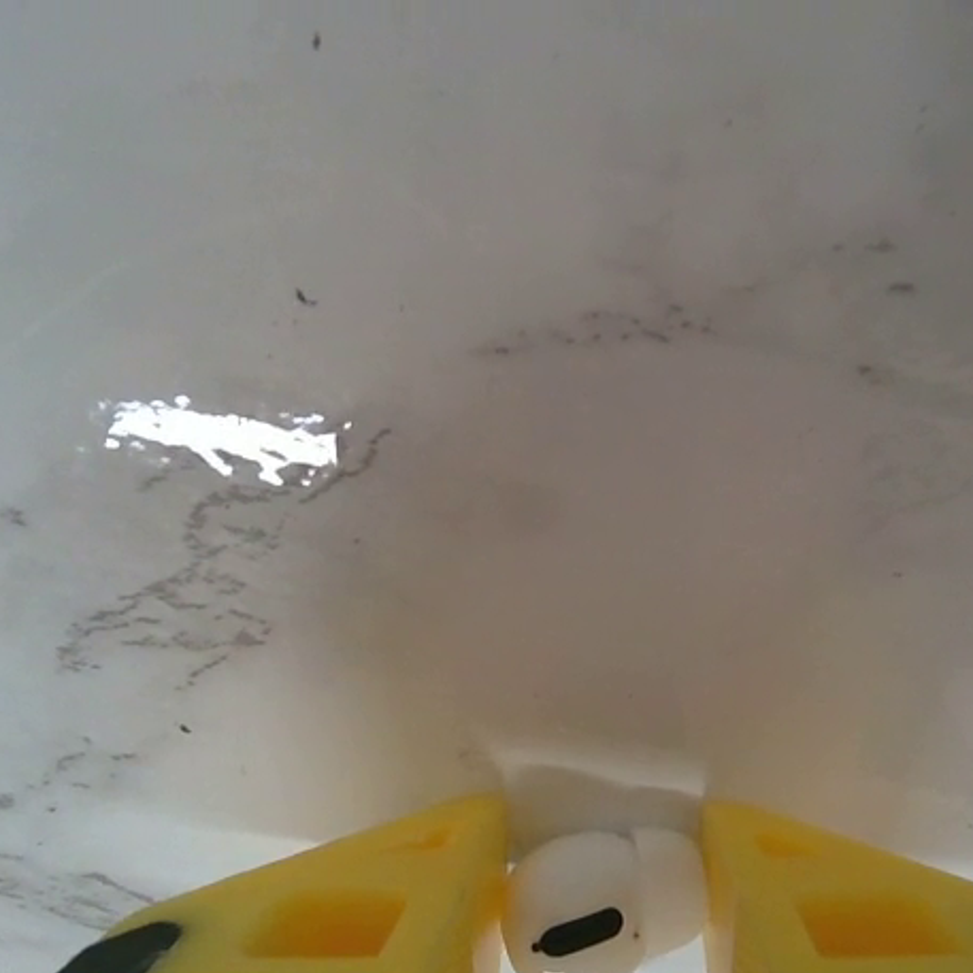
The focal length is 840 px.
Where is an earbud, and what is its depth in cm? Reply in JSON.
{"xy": [597, 903], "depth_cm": 8.3}
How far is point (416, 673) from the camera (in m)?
0.081
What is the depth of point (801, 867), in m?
0.073
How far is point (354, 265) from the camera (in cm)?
6.1
